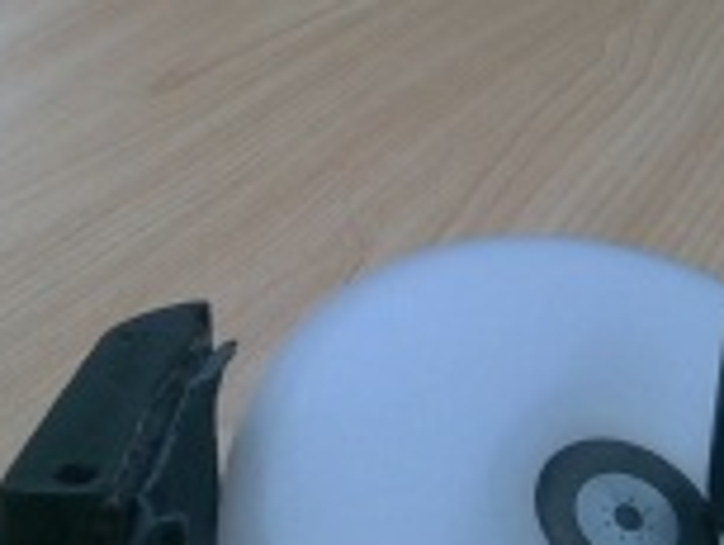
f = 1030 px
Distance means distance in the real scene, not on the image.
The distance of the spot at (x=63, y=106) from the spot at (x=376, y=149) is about 98mm.
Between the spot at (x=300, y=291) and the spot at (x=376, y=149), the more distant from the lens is the spot at (x=376, y=149).
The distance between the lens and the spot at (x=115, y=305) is 267mm.
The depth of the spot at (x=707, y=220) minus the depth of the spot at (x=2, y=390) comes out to 94mm.
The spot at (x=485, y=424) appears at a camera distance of 93mm.
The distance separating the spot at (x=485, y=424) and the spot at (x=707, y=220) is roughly 266mm.
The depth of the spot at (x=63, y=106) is 318mm.
